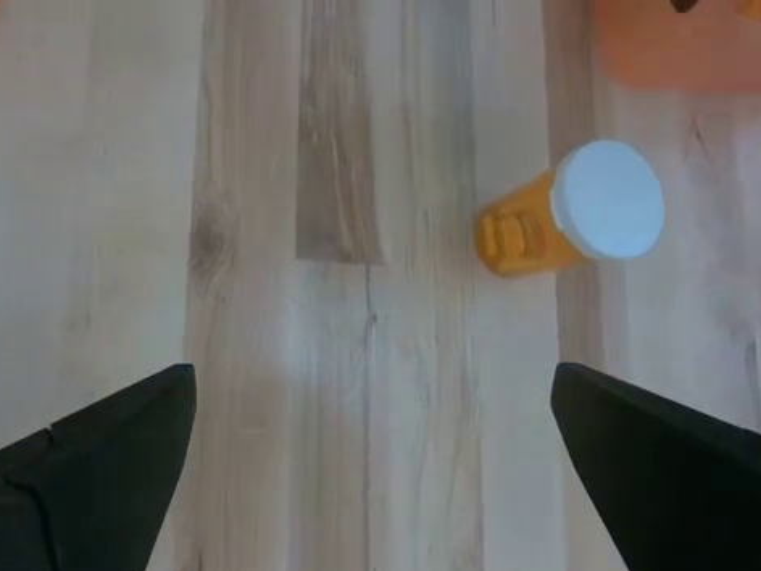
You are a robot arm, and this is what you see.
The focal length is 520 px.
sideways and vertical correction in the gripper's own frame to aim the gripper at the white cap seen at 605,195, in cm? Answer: You'd move 9.1 centimetres to the right and 2.3 centimetres up.
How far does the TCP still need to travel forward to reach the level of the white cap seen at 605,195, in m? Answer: About 0.093 metres along the axis.
